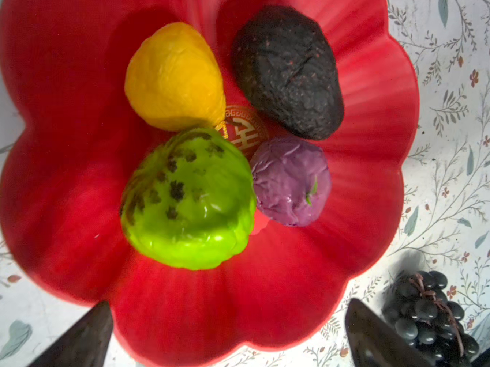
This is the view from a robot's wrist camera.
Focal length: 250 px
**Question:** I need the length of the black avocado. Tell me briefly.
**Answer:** In the real world, the longest dimension of the black avocado is about 3.3 inches.

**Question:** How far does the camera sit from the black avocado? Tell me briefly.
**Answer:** The camera sees the black avocado at a depth of 5.4 inches.

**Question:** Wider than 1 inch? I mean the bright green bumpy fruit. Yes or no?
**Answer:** yes

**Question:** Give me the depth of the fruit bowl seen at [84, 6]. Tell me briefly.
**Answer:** In camera coordinates, the fruit bowl seen at [84, 6] has a depth of 4.4 inches.

